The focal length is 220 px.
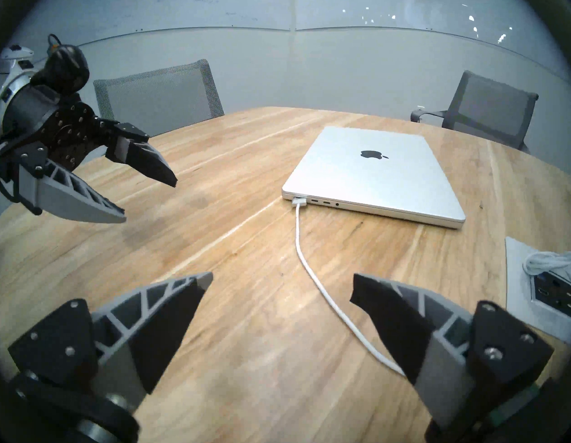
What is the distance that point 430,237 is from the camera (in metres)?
0.226

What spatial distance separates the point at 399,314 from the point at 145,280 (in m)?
0.209

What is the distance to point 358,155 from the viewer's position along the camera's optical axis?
35.9cm

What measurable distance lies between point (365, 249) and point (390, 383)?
0.120 meters

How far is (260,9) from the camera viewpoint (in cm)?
177.1

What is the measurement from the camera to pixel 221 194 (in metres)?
0.309

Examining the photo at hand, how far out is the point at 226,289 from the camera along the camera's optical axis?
185 mm

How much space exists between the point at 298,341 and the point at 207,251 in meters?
0.126

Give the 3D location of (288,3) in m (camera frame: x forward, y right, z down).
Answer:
(1.963, 0.040, -2.343)

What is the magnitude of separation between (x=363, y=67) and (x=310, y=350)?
2.573 m

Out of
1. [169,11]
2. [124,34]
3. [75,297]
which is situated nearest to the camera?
[75,297]

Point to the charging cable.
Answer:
(310, 275)

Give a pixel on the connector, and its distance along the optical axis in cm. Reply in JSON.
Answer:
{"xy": [299, 201], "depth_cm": 26.6}

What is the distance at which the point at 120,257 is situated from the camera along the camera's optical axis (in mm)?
215

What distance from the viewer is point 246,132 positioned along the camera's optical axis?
21.46 inches

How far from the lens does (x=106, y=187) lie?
1.135 ft

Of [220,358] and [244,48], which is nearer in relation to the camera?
[220,358]

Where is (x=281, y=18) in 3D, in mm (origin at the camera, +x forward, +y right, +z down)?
(1998, -34, -2157)

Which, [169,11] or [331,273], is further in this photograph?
[169,11]
